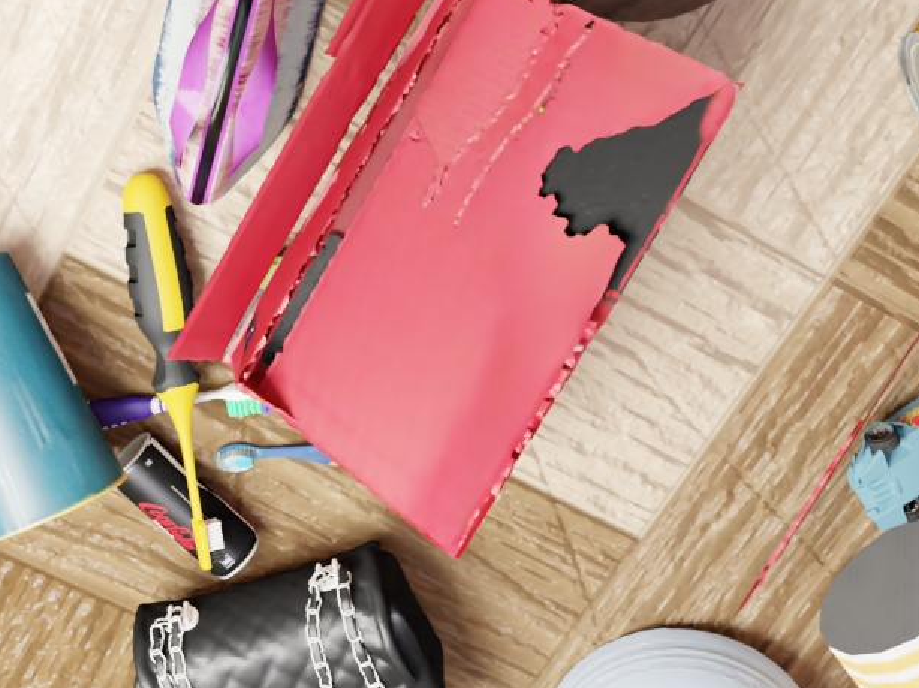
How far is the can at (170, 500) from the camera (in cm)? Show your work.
Opposite edges: (122, 448), (246, 565)
True span parallel to the image plane ~ 8.6 cm
Apparent span = sqrt((246 - 122)**2 + (565 - 448)**2) = 170 px
Focal length ~ 1370 px
Depth = focal length * true span / apparent span = 1370 * 8.6 / 170 = 69.3 cm
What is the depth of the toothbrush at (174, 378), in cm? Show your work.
Opposite edges: (134, 176), (211, 570)
True span parallel to the image plane ~ 19.3 cm
Apparent span = sqrt((211 - 134)**2 + (570 - 176)**2) = 401 px
Depth = focal length * true span / apparent span = 1370 * 19.3 / 401 = 65.9 cm
